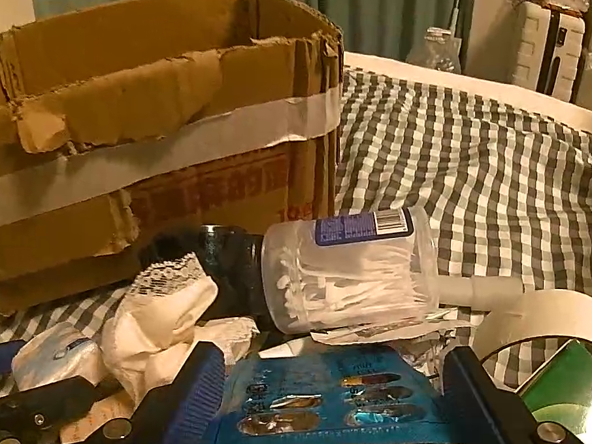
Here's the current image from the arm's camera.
In top-left-origin pixel coordinates, is the y of the cotton swab jar minus the y of the blue blister pack negative or positive?
A: negative
B: positive
A: negative
Sorting items by how far they are from the camera, closest first, does the cotton swab jar come after the blue blister pack?
A: no
B: yes
B: yes
If the camera faces along -z, as in OpenGL, which would have the smaller z coordinate, the cotton swab jar or the blue blister pack?
A: the blue blister pack
B: the cotton swab jar
B: the cotton swab jar
If the photo is cropped starting at the upper edge, would the cotton swab jar be removed before the blue blister pack?
A: yes
B: no
A: yes
